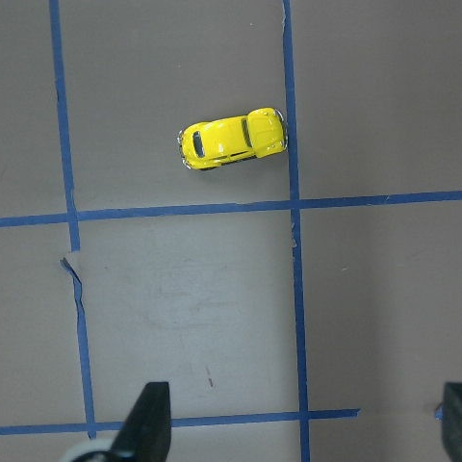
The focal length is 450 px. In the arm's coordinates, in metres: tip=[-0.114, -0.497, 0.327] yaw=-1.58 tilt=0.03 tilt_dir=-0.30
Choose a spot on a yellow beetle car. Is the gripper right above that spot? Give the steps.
Yellow beetle car: pixel (211, 144)
Spot straight below the gripper: (277, 260)
Gap right in the image ~ -0.067 m
Gap up in the image ~ 0.122 m
Image right, in the arm's axes = (cos(yaw), sin(yaw)) = (cos(-1.58), sin(-1.58)) = (-0.009, -1.000)
Image up, in the arm's axes = (-sin(yaw), cos(yaw)) = (1.000, -0.009)
Move = gap right * image right + gap up * image up = -0.067 * (-0.009, -1.000) + 0.122 * (1.000, -0.009) = (0.123, 0.066) m
New position = tip + move = (-0.114, -0.497) + (0.123, 0.066) = (0.009, -0.431) m
Distance to move = sqrt(0.123**2 + 0.066**2) = 0.140 m
Lined up (within 0.02 m)? 0.140 >= 0.02, so no
